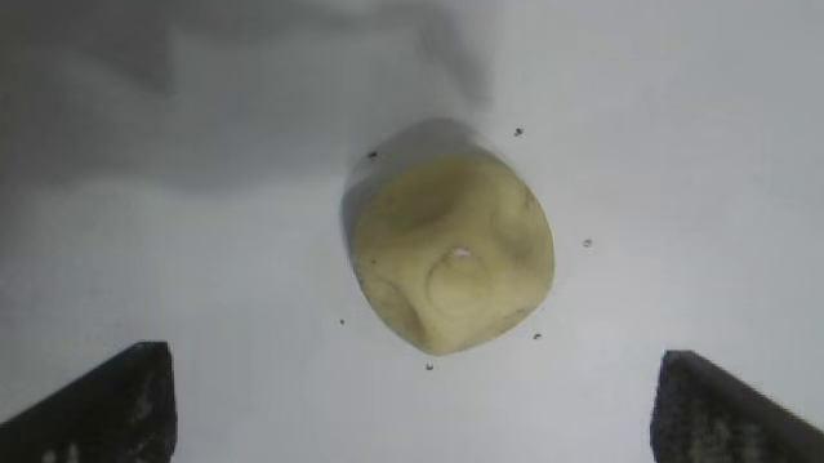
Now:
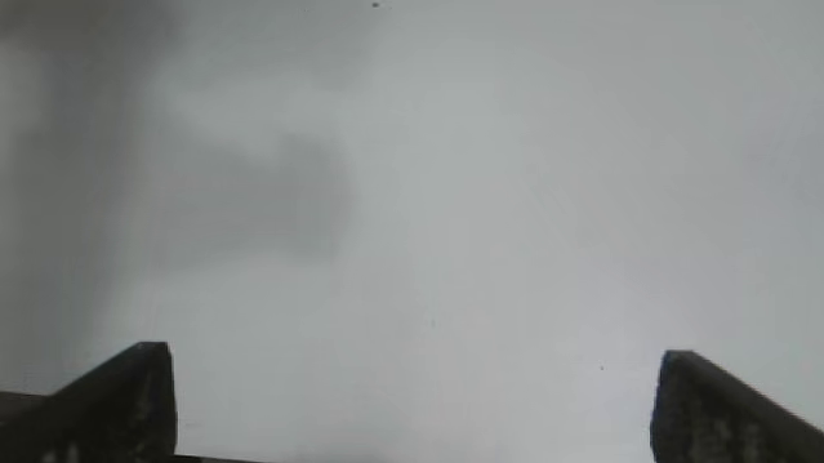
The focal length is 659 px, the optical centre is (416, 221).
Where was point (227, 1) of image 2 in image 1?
[208, 359]
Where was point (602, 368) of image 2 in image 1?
out of view
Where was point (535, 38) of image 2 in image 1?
hidden
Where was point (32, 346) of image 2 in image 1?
out of view
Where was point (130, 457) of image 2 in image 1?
on the gripper
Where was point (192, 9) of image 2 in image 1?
hidden
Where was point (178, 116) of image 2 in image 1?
out of view
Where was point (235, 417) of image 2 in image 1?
out of view
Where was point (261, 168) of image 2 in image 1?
out of view
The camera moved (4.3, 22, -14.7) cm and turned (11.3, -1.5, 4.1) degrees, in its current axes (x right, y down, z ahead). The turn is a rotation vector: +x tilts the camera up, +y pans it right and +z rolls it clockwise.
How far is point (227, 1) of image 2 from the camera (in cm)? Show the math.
In image 1: (208, 359)
Lens distortion: small
Corrected for the turn = (208, 359) rotated by (-11.3, 1.5, -4.1) degrees = (230, 516)
Shift in y = 516 - 1 = 515 px
Pixels from centre = 516 - 221 = 295 px
Depth = (focal length * move down - pixels from centre * move ahead) / shift = (659 * 22 - 295 * (-14.7)) / 515 = (14498 - (-4336.5)) / 515 = 18834.5 / 515 = 36.6 cm
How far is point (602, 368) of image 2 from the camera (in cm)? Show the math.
In image 1: out of view, so can't triangulate
Estimated depth ~ 35.9 cm
